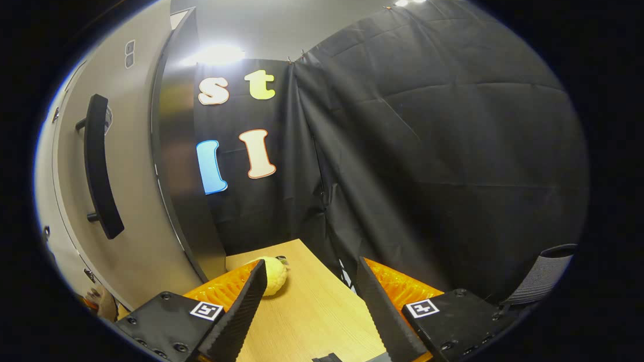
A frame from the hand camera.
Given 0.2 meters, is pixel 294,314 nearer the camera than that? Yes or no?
no
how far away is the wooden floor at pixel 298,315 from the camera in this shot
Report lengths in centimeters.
Roughly 40.2 centimeters from the viewpoint.
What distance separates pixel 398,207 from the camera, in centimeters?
I'd estimate 69.3 centimeters.
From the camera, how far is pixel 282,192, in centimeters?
Estimated at 112.1 centimeters.
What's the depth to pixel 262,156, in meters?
The depth is 1.026 meters.
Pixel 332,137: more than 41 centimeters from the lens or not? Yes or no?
yes
